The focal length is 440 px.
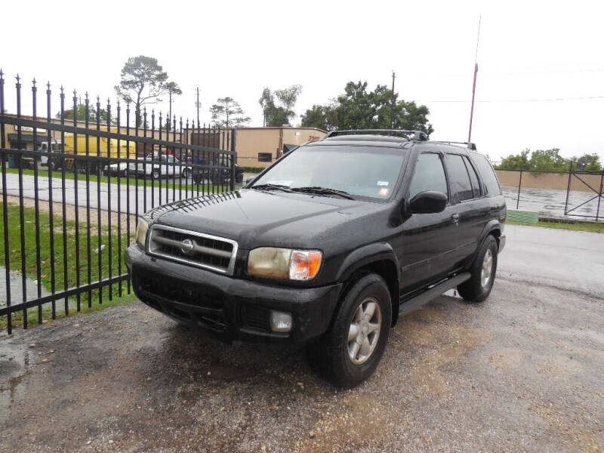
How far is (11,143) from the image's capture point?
4254 mm

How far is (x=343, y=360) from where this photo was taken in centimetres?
301

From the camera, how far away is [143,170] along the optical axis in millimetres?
5223

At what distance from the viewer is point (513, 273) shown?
7.11 m

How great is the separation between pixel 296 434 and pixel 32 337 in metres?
2.58

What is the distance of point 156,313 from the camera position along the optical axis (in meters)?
4.49

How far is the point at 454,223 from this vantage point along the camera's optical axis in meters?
4.43

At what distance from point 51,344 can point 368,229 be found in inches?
111

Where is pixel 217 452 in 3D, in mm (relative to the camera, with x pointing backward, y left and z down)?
(-2486, 480, 1279)

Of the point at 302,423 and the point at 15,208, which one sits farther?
the point at 15,208

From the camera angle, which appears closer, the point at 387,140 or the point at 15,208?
the point at 387,140

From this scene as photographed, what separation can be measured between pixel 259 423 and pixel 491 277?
401 centimetres

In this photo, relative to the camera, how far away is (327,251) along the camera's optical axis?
110 inches

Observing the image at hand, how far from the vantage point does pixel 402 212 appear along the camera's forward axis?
3611 millimetres

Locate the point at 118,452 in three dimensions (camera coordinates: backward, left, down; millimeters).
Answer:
(-2453, 1026, 1261)

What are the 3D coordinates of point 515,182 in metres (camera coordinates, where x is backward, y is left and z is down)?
(-47.44, -23.01, -4.76)

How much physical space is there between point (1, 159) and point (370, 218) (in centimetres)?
303

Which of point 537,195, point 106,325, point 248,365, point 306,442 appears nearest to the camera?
point 306,442

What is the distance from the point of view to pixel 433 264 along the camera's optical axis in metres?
4.19

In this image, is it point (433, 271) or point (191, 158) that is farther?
point (191, 158)

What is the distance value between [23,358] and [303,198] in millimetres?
2543

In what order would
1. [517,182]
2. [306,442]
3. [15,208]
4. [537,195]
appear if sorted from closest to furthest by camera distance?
[306,442] < [15,208] < [537,195] < [517,182]

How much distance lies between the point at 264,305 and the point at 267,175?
209 cm
